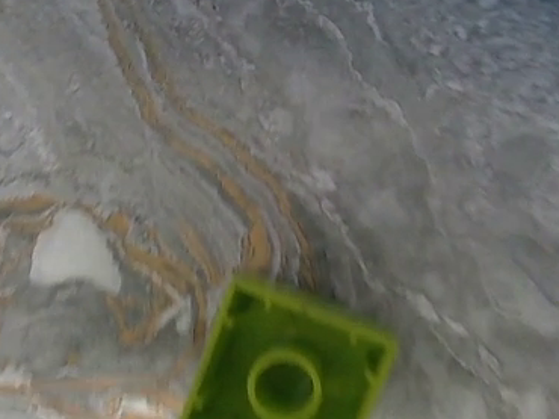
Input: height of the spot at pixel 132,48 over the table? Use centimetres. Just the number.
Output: 0.0
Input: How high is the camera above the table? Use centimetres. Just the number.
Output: 12.5
